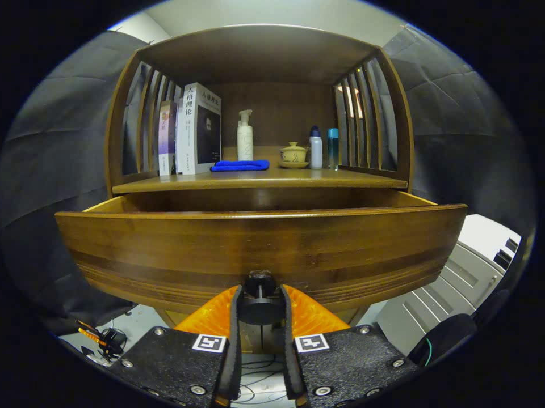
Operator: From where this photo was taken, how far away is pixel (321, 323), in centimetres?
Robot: Estimated at 7.5 centimetres.
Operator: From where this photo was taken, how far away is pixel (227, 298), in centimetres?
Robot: Estimated at 11.1 centimetres.
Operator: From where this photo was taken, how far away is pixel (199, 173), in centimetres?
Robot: Estimated at 39.7 centimetres.
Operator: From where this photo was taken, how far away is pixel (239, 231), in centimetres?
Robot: Estimated at 13.4 centimetres.
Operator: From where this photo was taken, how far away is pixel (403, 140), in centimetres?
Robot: Estimated at 25.6 centimetres.
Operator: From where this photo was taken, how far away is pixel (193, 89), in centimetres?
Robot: Estimated at 32.5 centimetres.
